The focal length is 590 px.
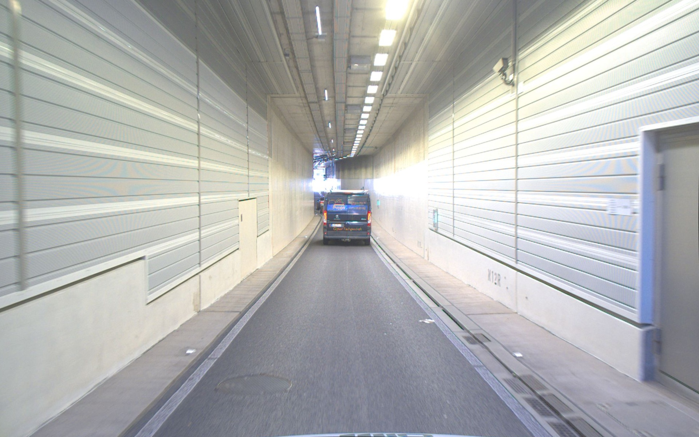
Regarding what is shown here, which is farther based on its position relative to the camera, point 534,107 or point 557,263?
point 534,107

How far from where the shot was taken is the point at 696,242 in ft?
15.6

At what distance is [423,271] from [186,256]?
8.60 metres

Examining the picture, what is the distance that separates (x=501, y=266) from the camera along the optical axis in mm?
10000

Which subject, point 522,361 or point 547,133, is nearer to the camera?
point 522,361

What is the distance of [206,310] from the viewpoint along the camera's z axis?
9.10 m

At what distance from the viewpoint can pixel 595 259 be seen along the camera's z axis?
21.0 feet

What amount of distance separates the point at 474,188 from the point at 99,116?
27.0 feet

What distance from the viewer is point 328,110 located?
2121 centimetres

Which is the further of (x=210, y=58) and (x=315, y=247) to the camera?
(x=315, y=247)

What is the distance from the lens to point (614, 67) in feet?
19.4

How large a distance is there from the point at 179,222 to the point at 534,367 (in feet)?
15.3

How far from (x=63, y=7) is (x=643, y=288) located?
5380 millimetres

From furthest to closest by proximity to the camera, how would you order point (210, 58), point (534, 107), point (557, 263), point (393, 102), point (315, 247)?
1. point (315, 247)
2. point (393, 102)
3. point (210, 58)
4. point (534, 107)
5. point (557, 263)

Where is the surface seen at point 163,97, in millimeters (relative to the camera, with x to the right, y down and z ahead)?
(-2268, -1326, 6961)

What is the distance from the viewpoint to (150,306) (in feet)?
21.3

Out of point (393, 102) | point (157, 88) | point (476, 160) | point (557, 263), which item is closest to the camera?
point (157, 88)

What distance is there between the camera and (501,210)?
993 centimetres

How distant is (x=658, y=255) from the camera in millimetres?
5367

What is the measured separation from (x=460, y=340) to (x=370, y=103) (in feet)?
39.9

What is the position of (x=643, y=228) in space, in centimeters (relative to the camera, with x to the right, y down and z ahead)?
(264, 12, 537)

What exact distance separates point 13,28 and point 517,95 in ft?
23.3

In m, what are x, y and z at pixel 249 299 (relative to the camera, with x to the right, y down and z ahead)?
(-1.85, 1.41, 10.30)
